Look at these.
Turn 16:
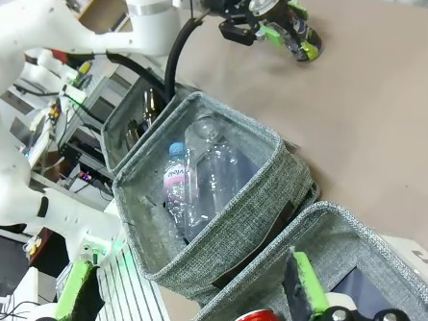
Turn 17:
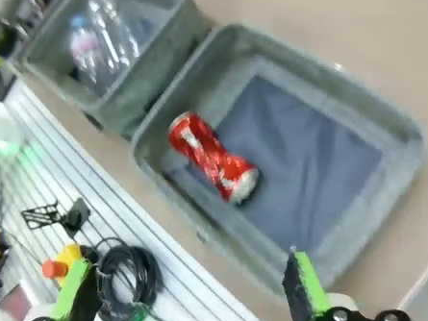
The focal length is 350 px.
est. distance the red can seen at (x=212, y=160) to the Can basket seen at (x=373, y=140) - 193 mm
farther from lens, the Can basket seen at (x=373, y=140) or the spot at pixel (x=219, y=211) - The spot at pixel (x=219, y=211)
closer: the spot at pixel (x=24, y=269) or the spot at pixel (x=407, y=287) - The spot at pixel (x=407, y=287)
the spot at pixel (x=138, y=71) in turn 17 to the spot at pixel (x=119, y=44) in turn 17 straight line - 188 mm
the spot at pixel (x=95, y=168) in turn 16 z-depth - 2502 mm
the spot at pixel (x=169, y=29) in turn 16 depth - 632 mm
